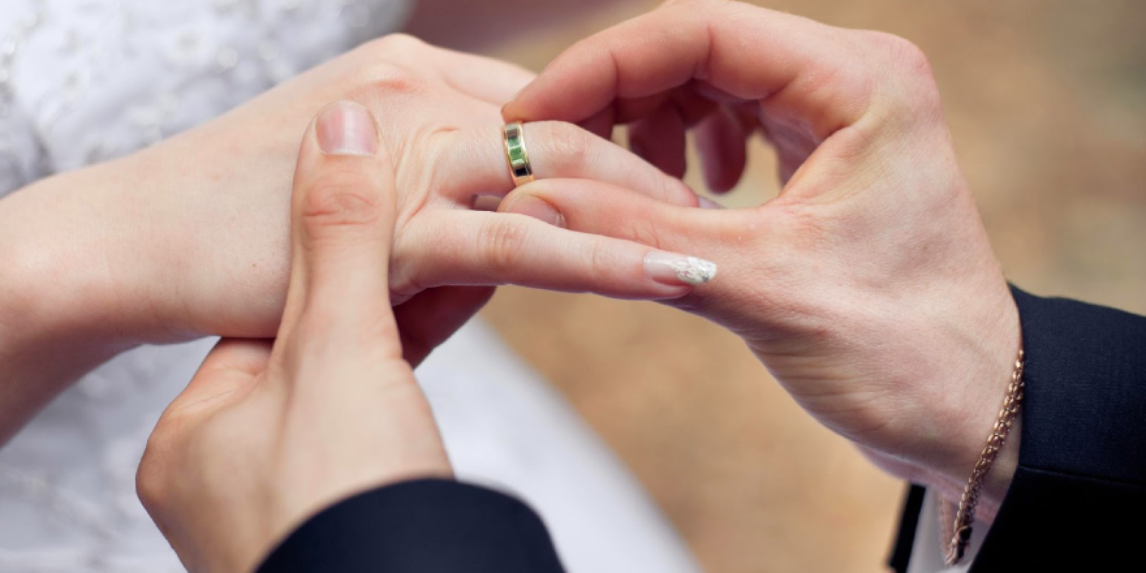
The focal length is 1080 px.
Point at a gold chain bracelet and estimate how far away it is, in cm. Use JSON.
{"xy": [976, 482], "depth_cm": 28.5}
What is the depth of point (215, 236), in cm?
28.0
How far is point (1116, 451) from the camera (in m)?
0.270
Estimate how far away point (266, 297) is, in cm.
27.4
